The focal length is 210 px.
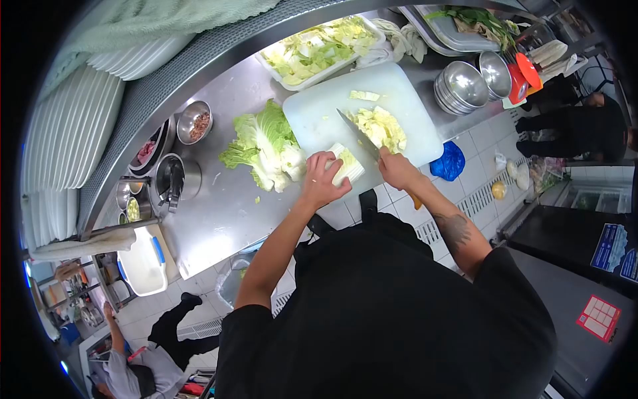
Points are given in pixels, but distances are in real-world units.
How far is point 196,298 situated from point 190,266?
132.2 centimetres

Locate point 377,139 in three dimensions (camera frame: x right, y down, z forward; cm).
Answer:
(10.9, -16.6, 50.1)

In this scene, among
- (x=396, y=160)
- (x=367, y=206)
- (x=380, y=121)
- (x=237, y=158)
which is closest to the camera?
(x=396, y=160)

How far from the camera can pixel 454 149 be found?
1.261 metres

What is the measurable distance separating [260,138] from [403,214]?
1182 millimetres

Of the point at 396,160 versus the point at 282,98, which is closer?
the point at 396,160

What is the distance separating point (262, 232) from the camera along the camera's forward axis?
1.922ft

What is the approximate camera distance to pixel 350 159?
1.630ft

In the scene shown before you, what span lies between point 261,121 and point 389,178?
1.269ft

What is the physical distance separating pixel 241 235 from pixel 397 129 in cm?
55.9

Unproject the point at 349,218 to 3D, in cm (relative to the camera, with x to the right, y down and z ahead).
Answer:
(9.4, 9.5, 140.4)

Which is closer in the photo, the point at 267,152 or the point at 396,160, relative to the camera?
the point at 396,160

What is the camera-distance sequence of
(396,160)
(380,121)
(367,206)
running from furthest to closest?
(367,206)
(380,121)
(396,160)

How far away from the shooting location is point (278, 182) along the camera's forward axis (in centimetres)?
56.2

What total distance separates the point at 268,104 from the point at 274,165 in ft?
0.645

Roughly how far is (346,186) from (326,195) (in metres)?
0.056

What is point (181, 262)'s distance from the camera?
60.0cm

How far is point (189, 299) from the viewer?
4.737 feet

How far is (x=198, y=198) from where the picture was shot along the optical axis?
57.2cm

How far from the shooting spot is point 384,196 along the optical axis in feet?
4.586

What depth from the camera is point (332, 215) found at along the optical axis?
136.4cm

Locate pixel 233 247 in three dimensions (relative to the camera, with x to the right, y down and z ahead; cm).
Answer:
(-32.2, 13.7, 58.7)
